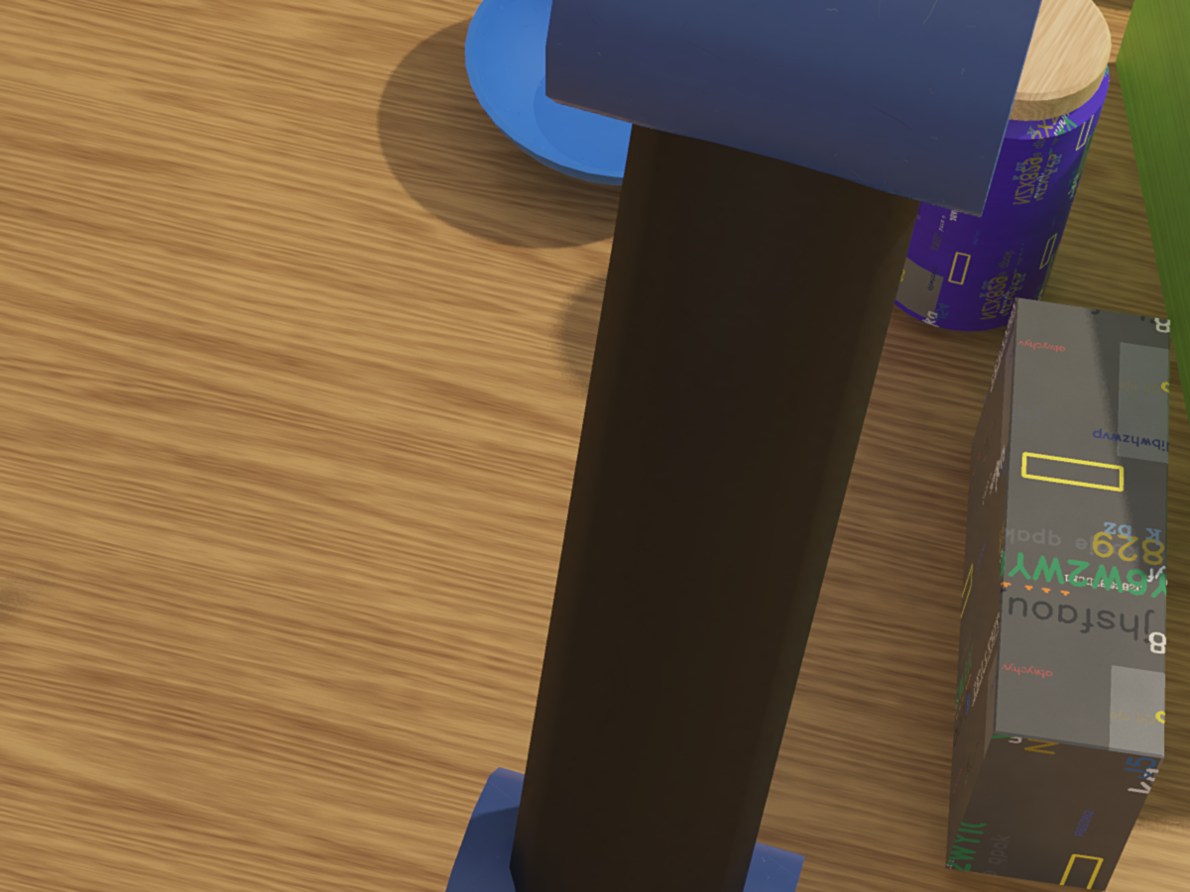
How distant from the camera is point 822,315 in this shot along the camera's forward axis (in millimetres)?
714

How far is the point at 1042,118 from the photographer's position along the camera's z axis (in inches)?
45.98

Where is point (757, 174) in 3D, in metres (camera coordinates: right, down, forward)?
(0.035, -0.059, 0.683)

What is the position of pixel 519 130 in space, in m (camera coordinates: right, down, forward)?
(-0.032, -0.131, 1.300)

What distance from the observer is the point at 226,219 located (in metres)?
1.276

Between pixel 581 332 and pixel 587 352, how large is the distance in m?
0.010

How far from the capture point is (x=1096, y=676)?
3.492 ft

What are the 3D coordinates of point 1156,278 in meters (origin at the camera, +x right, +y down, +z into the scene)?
(0.233, -0.069, 1.297)

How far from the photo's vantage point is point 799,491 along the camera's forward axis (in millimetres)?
760

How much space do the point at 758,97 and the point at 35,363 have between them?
2.053 feet

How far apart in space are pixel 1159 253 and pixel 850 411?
57.7cm

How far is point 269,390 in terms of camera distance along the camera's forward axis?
1227 millimetres

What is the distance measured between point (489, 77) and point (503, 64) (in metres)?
0.015

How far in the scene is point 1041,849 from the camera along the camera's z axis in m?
1.105

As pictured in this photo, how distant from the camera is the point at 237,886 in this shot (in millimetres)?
1098

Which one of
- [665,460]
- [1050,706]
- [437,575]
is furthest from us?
[437,575]

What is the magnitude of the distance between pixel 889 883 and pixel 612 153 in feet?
1.153

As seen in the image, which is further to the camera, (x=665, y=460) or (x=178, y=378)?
(x=178, y=378)

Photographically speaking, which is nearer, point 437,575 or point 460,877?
point 460,877

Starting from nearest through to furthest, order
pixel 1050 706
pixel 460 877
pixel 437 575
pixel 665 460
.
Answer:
pixel 665 460 → pixel 460 877 → pixel 1050 706 → pixel 437 575

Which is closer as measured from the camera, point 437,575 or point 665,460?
point 665,460

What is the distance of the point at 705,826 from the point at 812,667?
0.323 metres

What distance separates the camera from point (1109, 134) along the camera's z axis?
1.343 m
